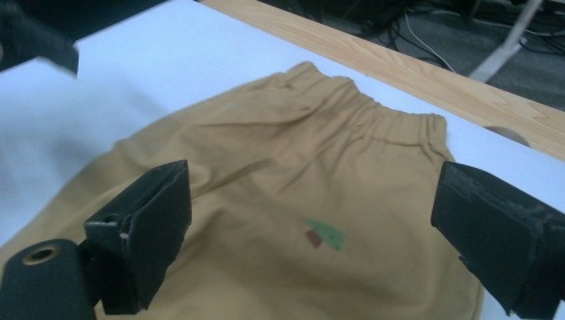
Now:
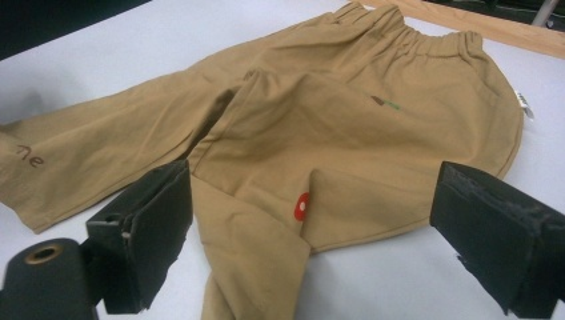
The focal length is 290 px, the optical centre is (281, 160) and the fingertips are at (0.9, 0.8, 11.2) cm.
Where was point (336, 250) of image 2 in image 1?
out of view
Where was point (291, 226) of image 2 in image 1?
out of view
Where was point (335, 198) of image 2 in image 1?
out of view
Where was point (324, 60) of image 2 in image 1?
[262, 141]
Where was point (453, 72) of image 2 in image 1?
[412, 168]
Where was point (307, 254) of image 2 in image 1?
out of view
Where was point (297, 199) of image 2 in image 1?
out of view
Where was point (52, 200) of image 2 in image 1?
out of view
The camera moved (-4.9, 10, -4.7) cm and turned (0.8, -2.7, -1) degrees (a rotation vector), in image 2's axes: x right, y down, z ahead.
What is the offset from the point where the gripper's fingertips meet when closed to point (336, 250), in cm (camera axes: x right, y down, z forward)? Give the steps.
In image 1: out of view, so can't triangulate
Estimated depth ≈ 19.3 cm
Right of the camera = (x - centre x) * depth / focal length = (336 - 281) * 19.3 / 290 = 3.7 cm
Down from the camera = (y - centre y) * depth / focal length = (250 - 160) * 19.3 / 290 = 6.0 cm
From the fingertips = (right, down, depth) - fingertips = (3.7, 6.0, 19.3) - (0.9, 0.8, 11.2) = (2.8, 5.2, 8.1) cm
Would closing now pinch that exact spot? no
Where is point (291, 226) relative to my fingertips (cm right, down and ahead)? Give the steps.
In image 1: out of view, so can't triangulate
Estimated depth ≈ 19.2 cm
Right of the camera = (x - centre x) * depth / focal length = (291 - 281) * 19.2 / 290 = 0.7 cm
Down from the camera = (y - centre y) * depth / focal length = (226 - 160) * 19.2 / 290 = 4.4 cm
From the fingertips = (right, down, depth) - fingertips = (0.7, 4.4, 19.2) - (0.9, 0.8, 11.2) = (-0.2, 3.6, 8.0) cm
Would closing now pinch that exact spot? no
